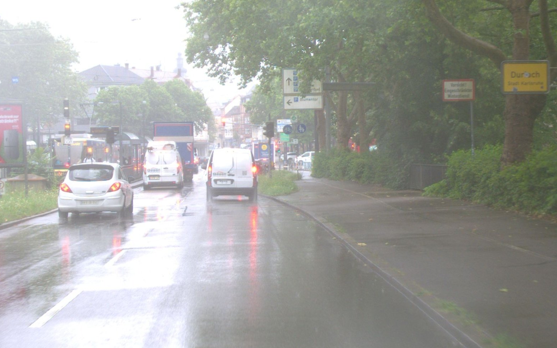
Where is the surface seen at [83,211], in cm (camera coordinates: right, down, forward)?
(-487, 93, 3058)

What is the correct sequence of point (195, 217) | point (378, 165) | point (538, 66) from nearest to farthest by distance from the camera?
point (538, 66) → point (378, 165) → point (195, 217)

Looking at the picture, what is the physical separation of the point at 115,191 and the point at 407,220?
8.67 m

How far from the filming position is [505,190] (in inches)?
1204

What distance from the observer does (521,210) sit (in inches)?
1117

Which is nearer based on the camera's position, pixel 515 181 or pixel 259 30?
pixel 515 181

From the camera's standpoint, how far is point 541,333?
9837 millimetres

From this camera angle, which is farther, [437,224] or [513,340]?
[437,224]

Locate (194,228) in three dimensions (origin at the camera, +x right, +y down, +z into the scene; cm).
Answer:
(-534, 347, 7805)

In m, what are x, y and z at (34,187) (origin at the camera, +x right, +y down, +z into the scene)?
(-7.52, 0.42, 37.66)

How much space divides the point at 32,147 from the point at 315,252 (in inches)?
909

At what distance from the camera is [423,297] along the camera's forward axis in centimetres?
1282

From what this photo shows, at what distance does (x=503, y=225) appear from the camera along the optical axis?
24.7m

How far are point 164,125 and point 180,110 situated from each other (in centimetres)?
140

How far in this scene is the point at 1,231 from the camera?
25.6 meters

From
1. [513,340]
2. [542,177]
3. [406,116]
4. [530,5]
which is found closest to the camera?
[513,340]

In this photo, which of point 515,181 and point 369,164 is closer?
point 515,181

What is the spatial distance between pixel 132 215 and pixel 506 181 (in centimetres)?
931

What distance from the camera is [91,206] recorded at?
1204 inches

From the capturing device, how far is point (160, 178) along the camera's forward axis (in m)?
61.7

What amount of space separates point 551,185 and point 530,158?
5582 millimetres

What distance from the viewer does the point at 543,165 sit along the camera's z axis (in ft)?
82.3

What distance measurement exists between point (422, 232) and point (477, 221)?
3.03 m
